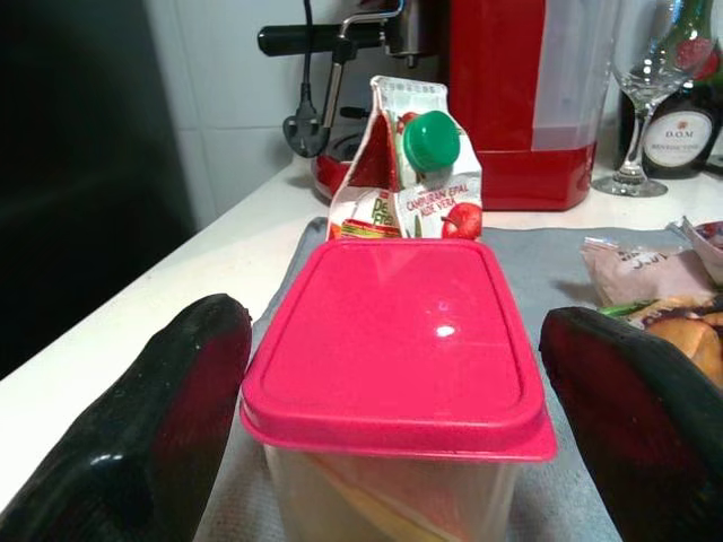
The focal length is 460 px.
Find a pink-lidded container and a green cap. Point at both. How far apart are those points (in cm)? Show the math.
Pink-lidded container: pixel (392, 405), depth: about 9.1 cm
Green cap: pixel (430, 134), depth: about 22.1 cm
Offset in the image plane: about 9.6 cm
Depth offset = 22.1 - 9.1 = 13.0 cm
Total distance = sqrt(offset in the image plane^2 + depth offset^2) = sqrt(9.6^2 + 13.0^2) = 16.2 cm
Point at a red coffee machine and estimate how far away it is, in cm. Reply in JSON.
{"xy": [523, 62], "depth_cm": 35.1}
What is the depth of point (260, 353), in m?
0.107
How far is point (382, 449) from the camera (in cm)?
8.8
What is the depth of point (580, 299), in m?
0.254
